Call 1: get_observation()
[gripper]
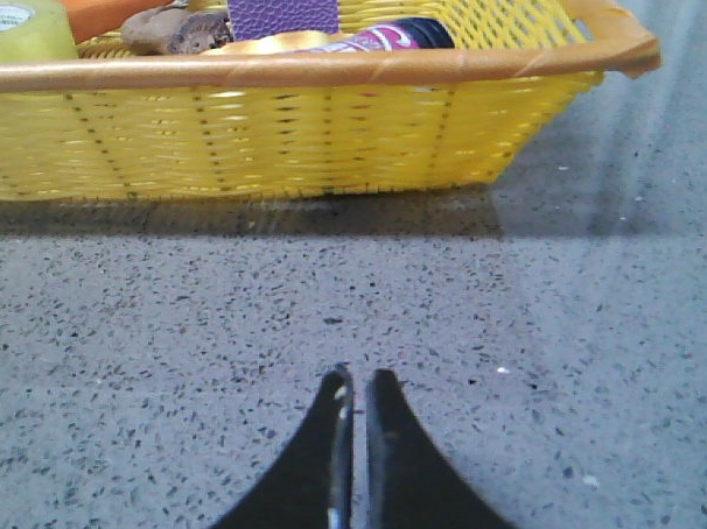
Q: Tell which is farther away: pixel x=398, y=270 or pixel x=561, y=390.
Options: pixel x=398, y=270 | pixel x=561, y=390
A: pixel x=398, y=270
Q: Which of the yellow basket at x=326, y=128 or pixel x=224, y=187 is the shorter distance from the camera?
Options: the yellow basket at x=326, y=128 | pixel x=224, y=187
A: the yellow basket at x=326, y=128
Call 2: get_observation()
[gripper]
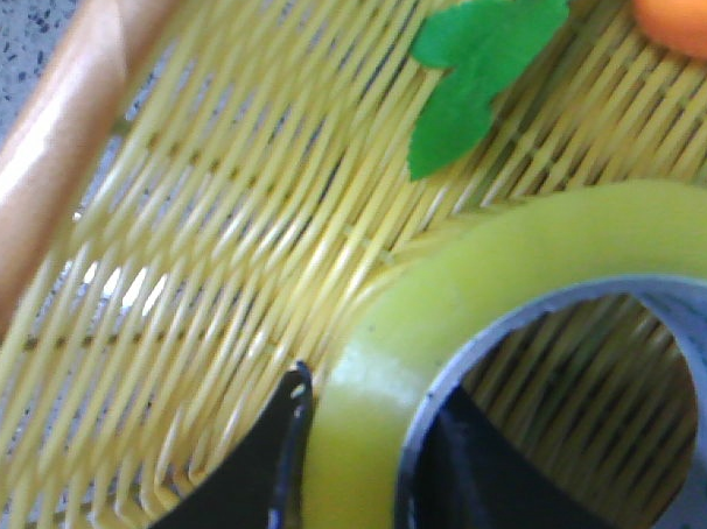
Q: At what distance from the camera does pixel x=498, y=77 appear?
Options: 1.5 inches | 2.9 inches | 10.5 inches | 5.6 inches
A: 5.6 inches
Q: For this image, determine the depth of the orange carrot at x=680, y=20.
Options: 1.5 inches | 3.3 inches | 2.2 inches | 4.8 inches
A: 4.8 inches
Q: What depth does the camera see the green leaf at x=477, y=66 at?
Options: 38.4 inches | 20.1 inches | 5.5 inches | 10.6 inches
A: 5.5 inches
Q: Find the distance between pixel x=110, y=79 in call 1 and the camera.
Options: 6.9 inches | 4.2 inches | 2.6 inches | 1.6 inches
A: 6.9 inches
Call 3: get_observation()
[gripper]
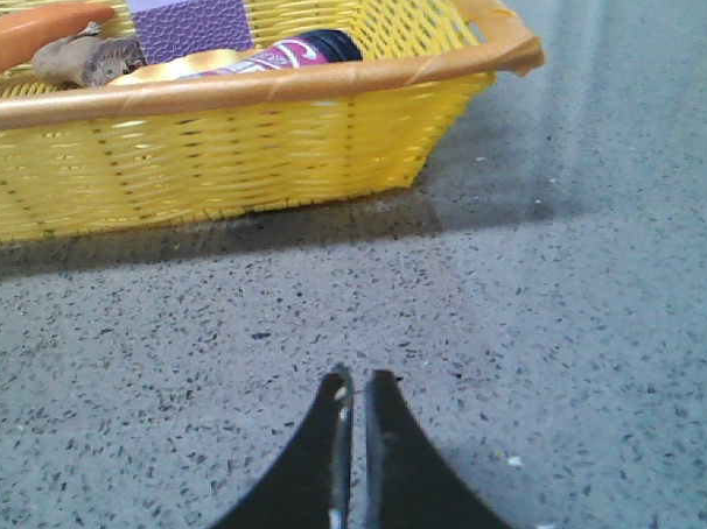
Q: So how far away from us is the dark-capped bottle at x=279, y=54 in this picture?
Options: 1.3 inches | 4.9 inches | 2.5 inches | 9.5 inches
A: 9.5 inches
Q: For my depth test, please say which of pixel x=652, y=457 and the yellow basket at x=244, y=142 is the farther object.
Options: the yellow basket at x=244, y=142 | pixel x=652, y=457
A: the yellow basket at x=244, y=142
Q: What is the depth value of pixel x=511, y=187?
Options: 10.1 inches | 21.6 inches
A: 10.1 inches
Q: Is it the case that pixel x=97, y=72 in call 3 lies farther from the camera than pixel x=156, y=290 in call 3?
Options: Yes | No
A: Yes
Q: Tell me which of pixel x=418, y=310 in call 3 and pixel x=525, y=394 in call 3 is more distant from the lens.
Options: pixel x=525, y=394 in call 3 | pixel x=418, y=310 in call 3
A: pixel x=418, y=310 in call 3
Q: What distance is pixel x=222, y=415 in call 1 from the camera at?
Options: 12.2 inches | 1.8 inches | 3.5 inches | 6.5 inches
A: 6.5 inches
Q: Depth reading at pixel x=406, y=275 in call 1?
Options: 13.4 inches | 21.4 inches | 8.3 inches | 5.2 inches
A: 8.3 inches
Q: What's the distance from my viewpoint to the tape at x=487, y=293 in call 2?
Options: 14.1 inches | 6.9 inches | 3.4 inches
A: 3.4 inches
